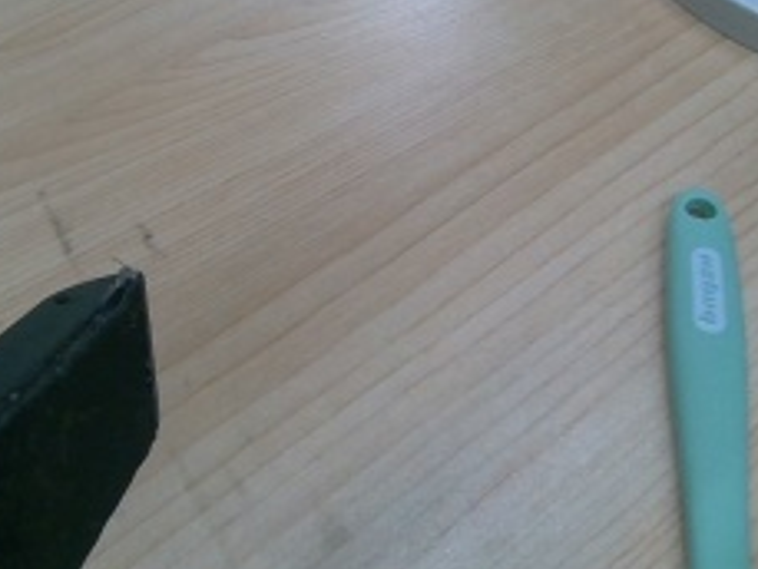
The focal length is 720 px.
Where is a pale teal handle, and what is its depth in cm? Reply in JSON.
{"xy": [706, 345], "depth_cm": 16.7}
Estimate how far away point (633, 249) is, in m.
0.191
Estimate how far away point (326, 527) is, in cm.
15.7
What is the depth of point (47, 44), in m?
0.263
